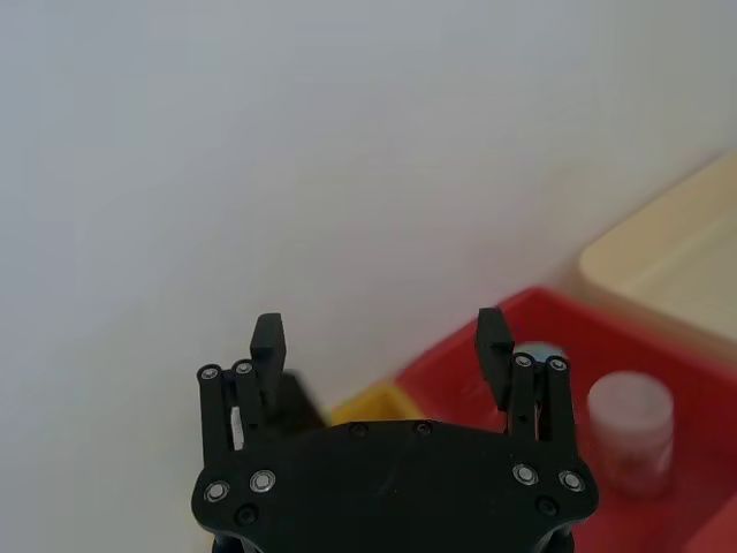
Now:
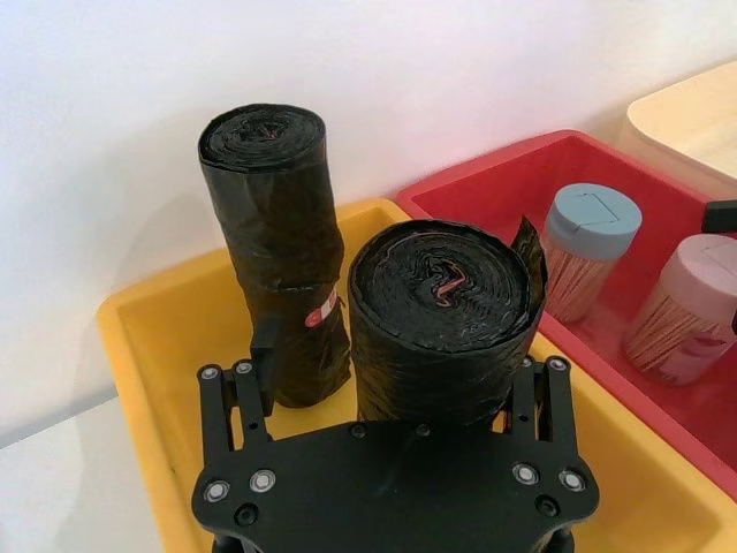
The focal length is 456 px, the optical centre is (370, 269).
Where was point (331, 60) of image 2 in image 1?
[323, 317]
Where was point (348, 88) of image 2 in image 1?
[340, 326]
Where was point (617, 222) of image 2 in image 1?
hidden
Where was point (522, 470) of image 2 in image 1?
on the gripper
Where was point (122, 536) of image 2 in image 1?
out of view
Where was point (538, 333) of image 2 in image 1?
hidden
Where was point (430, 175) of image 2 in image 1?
[425, 354]
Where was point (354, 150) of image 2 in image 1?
[358, 358]
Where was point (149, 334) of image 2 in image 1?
hidden
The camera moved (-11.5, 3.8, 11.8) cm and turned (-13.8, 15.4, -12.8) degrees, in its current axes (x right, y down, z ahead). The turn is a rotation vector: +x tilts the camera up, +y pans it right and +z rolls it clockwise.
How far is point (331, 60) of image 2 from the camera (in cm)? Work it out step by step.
Match in image 1: (323, 317)
Lens distortion: small
With the camera's turn undone = (323, 317) rotated by (13.8, -15.4, 12.8) degrees = (194, 179)
Disparity in x = 194 - 331 = -137 px
Pixels from centre = 194 - 370 = -176 px
Depth = (focal length × move right - pixels from centre × move ahead) / disparity = (456 × (-11.5) - (-176) × 11.8) / (-137) = (-5244 - (-2076.8)) / (-137) = -3167.2 / (-137) = 23.1 cm
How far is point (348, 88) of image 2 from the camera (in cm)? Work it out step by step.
Match in image 1: (340, 326)
Lens distortion: small
With the camera's turn undone = (340, 326) rotated by (13.8, -15.4, 12.8) degrees = (212, 193)
Disparity in x = 212 - 348 = -136 px
Pixels from centre = 212 - 370 = -158 px
Depth = (focal length × move right - pixels from centre × move ahead) / disparity = (456 × (-11.5) - (-158) × 11.8) / (-136) = (-5244 - (-1864.4)) / (-136) = -3379.6 / (-136) = 24.8 cm
